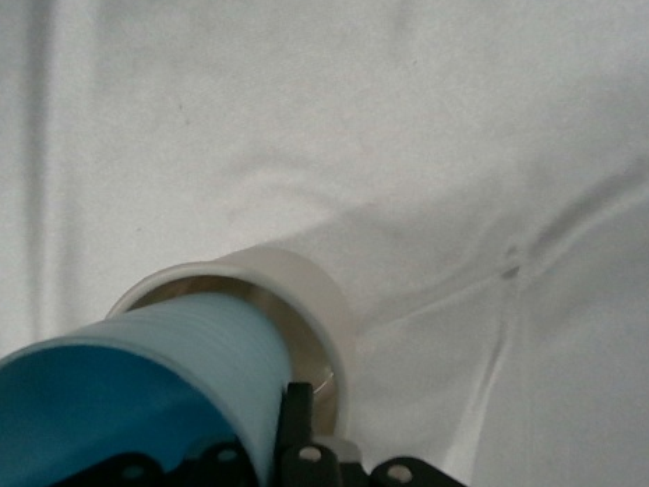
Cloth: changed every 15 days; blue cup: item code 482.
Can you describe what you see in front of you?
A light blue cup-like object with a deeper blue interior is held near black gripper parts at the bottom of the view. Its far end is at the opening of a whitish round container. Behind them is a wrinkled white or pale grey cloth with some soft shadows.
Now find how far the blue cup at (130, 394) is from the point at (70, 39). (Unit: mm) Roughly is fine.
185mm
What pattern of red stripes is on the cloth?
The cloth has no red stripes; it is plain white or pale grey with wrinkles.
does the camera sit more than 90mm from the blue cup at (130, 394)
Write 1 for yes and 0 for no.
1
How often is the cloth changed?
The cloth is changed every 15 days.
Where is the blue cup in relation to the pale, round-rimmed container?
Partly inside its opening
